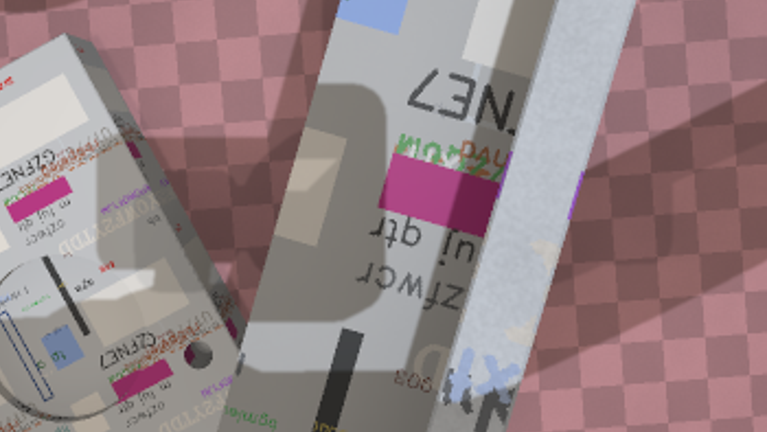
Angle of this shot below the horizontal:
82°
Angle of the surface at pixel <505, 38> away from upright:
90°
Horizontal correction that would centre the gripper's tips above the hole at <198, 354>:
4 centimeters
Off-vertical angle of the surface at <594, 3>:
74°
